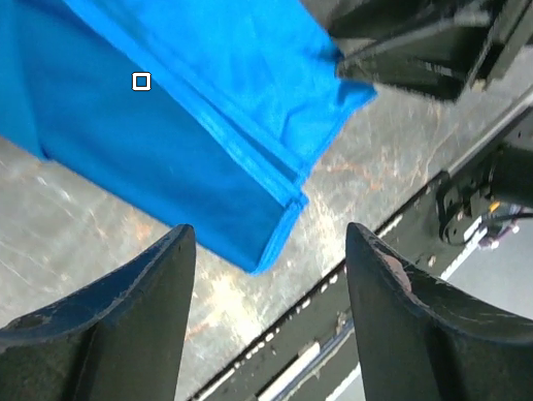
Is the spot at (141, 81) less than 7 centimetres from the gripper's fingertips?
no
